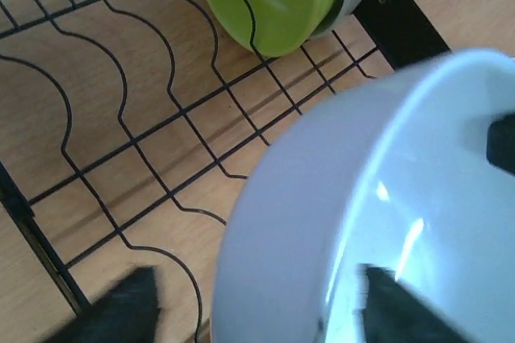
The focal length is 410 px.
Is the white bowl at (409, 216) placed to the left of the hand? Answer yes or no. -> No.
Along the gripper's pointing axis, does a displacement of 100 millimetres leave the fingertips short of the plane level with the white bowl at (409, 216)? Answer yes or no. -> No.
